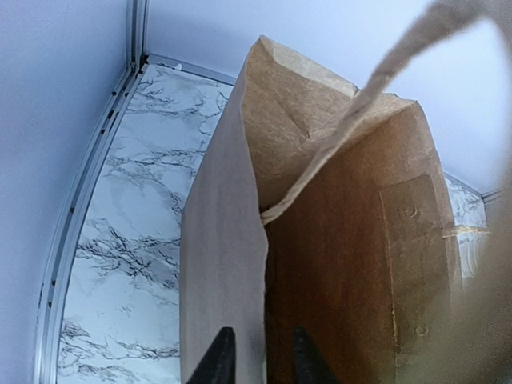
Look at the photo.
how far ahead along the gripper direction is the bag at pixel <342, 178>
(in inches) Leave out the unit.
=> 5.7
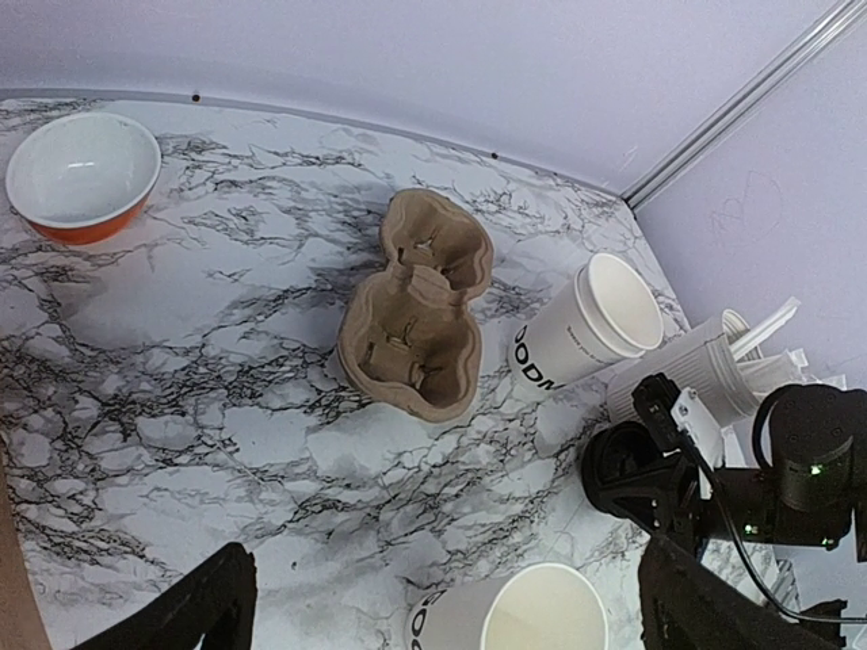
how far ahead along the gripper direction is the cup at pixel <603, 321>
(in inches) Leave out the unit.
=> 9.2
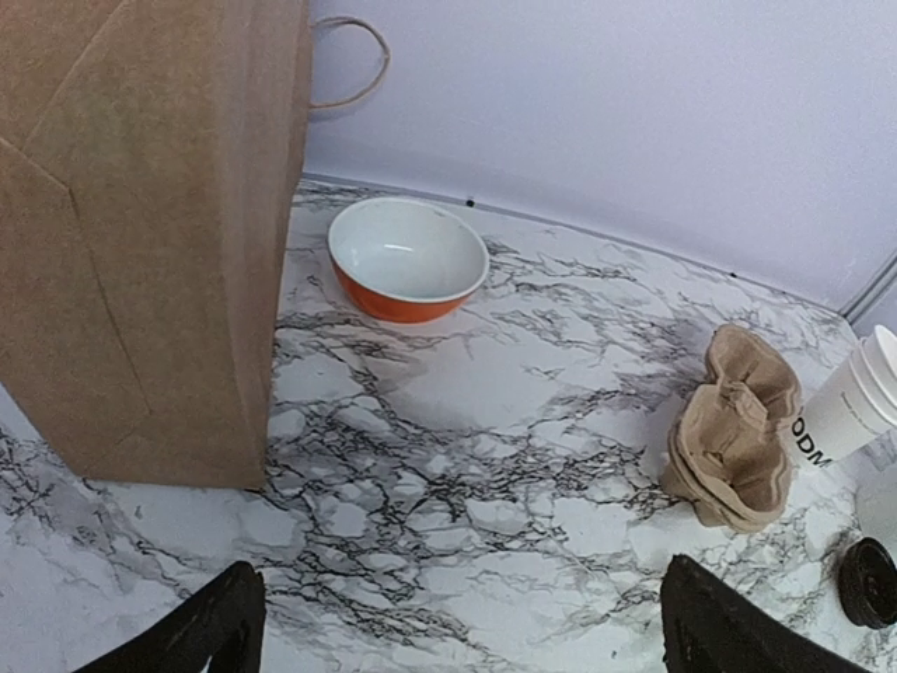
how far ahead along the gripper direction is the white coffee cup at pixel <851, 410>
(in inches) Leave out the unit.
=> 7.9
